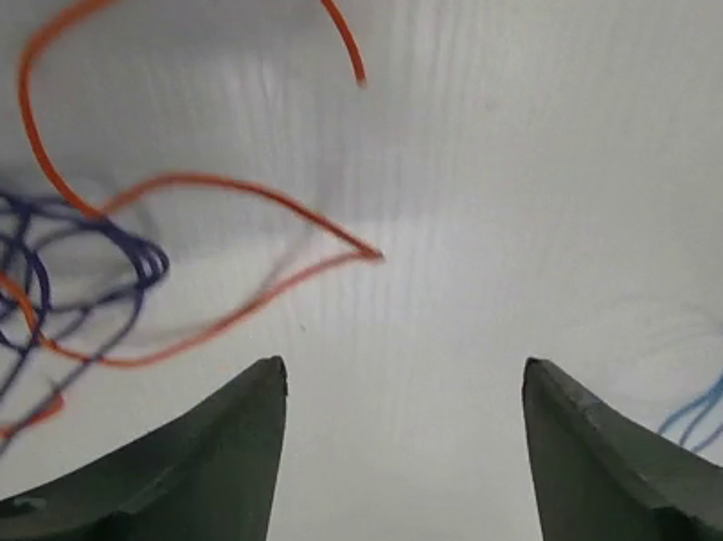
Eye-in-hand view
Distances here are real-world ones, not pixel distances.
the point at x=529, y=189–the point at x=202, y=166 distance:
3.3 inches
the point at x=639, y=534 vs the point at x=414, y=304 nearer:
the point at x=639, y=534
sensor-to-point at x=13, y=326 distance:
7.0 inches
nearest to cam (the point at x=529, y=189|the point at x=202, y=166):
the point at x=202, y=166
